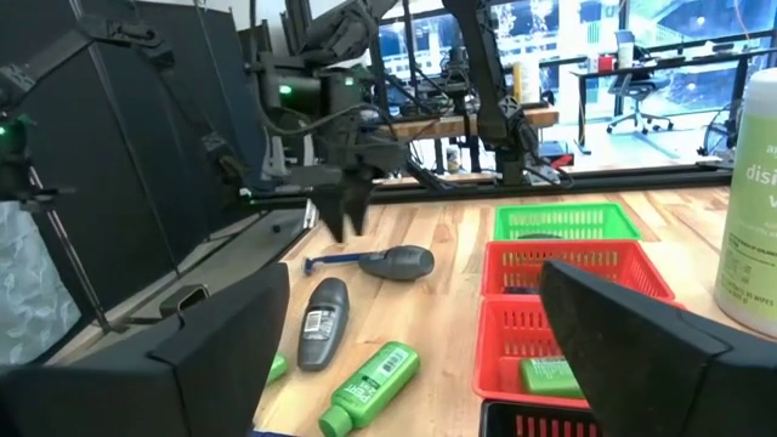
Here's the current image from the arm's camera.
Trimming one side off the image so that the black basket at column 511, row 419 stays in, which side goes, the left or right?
left
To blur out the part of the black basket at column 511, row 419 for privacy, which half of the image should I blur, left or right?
right
